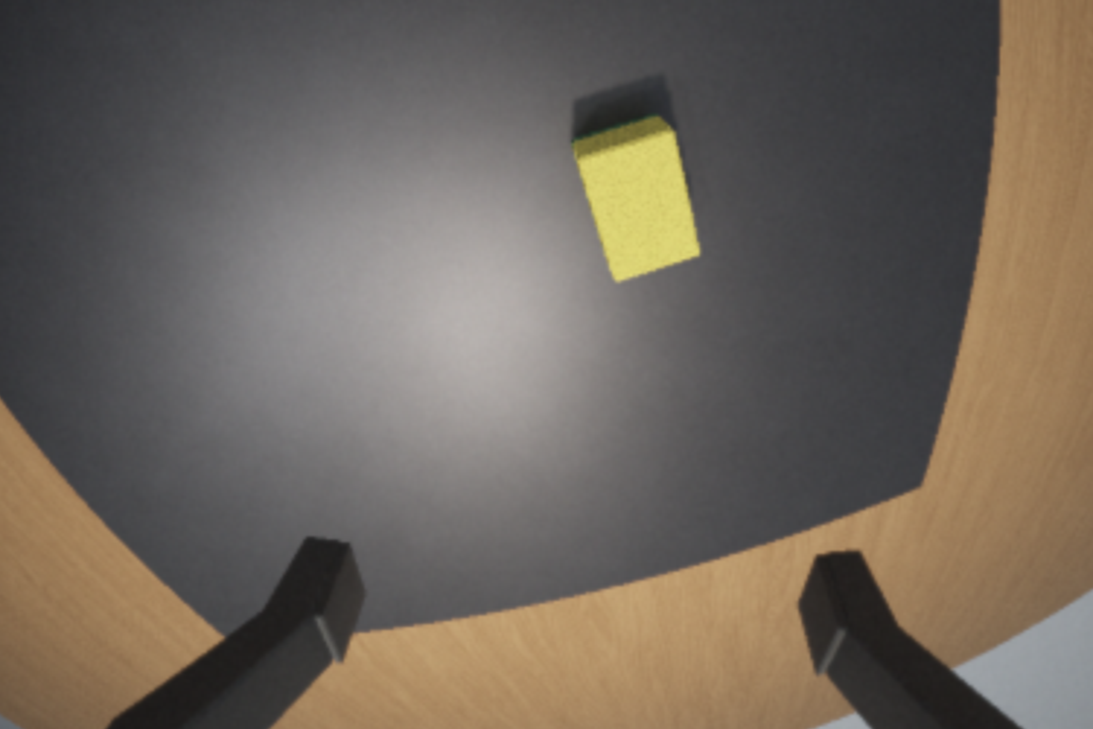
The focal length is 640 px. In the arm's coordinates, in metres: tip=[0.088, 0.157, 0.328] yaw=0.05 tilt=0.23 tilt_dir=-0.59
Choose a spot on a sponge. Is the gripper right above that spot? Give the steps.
Sponge: pixel (636, 193)
Spot straight below the gripper: (498, 109)
Gap right in the picture ≈ 0.083 m
Gap up in the picture ≈ -0.047 m
Picture right, in the arm's axes = (cos(yaw), sin(yaw)) = (cos(0.05), sin(0.05)) = (0.999, 0.050)
Picture up, in the arm's axes = (-sin(yaw), cos(yaw)) = (-0.050, 0.999)
Move = gap right × picture right + gap up × picture up = 0.083 × (0.999, 0.050) + (-0.047) × (-0.050, 0.999) = (0.085, -0.043) m
Goal = tip + move = (0.088, 0.157) + (0.085, -0.043) = (0.173, 0.114) m
Length of the move = √(0.085² + (-0.043)²) = 0.095 m
Lined up (within 0.02 m)? 0.095 ≥ 0.02, so no
